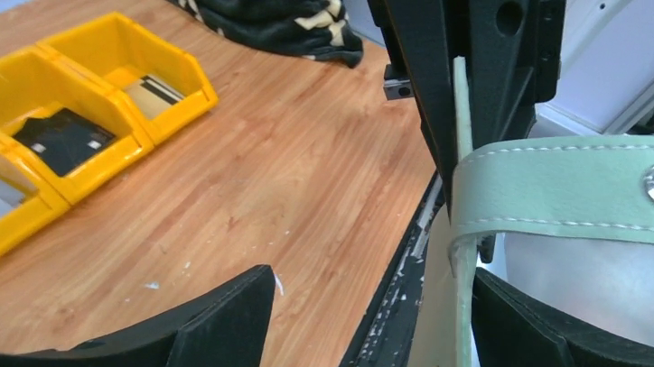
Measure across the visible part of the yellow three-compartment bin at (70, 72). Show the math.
Real size ≈ 19.1 cm
Edge pixels: (9, 55), (100, 185)
Size in pixels = √((100 - 9)² + (185 - 55)²) = 159 px
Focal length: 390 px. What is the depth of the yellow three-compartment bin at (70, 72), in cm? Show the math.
Distance = focal length · real size / size in pixels = 390 · 19.1 / 159 = 46.8 cm
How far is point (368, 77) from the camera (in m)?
0.73
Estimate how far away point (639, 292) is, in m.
0.61
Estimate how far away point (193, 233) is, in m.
0.48
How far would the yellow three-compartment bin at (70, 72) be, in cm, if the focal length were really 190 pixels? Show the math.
Distance = focal length · real size / size in pixels = 190 · 19.1 / 159 = 22.8 cm
